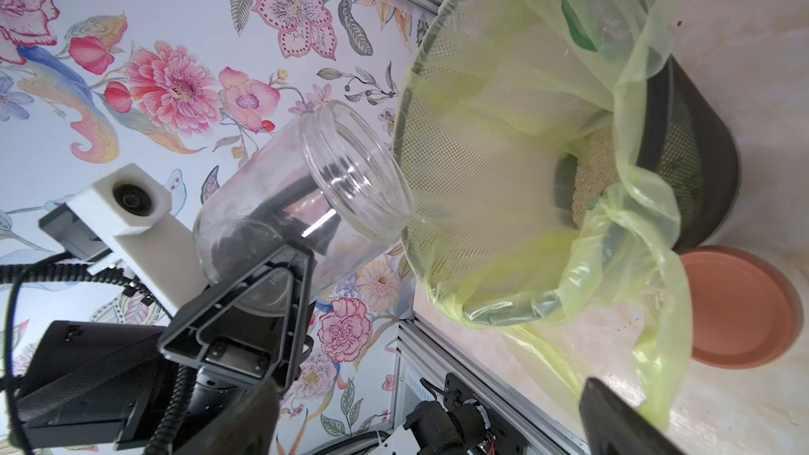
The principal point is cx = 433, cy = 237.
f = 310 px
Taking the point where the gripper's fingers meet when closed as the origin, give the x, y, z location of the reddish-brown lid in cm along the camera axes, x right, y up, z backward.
(21.9, 0.4, -11.7)
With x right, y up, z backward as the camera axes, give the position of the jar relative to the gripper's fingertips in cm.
(-4.7, 6.6, -3.9)
